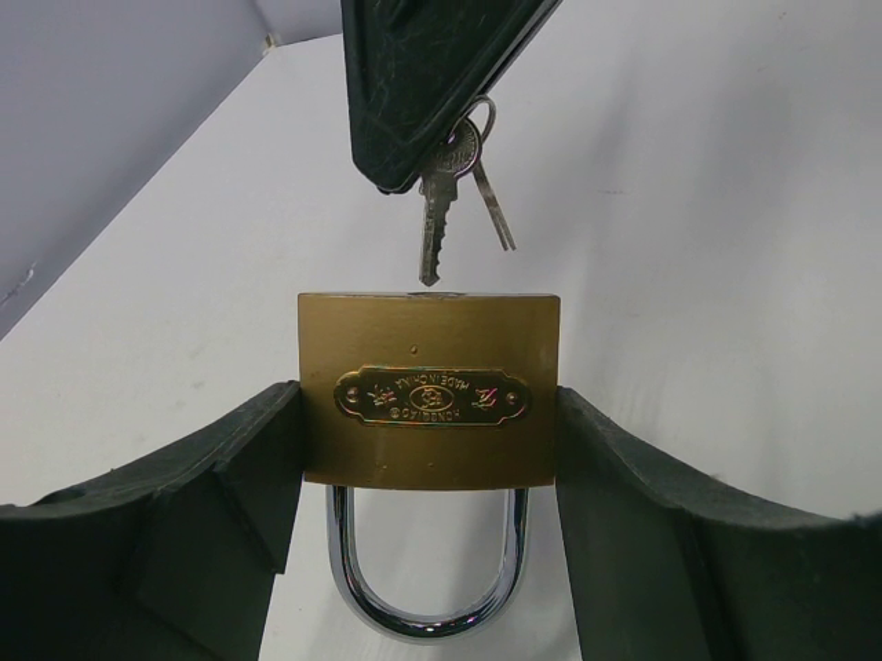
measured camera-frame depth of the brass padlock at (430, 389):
136 mm
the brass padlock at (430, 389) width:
65 mm
